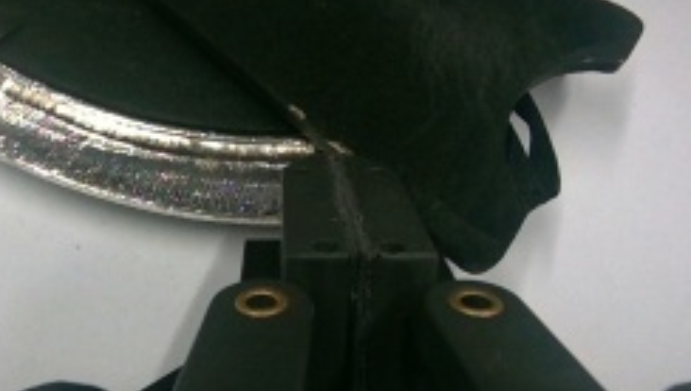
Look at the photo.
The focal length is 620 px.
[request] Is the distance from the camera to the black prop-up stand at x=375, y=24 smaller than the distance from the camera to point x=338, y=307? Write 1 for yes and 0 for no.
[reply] 0
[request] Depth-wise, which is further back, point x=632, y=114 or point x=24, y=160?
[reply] point x=632, y=114
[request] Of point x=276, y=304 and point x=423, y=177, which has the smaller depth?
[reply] point x=276, y=304
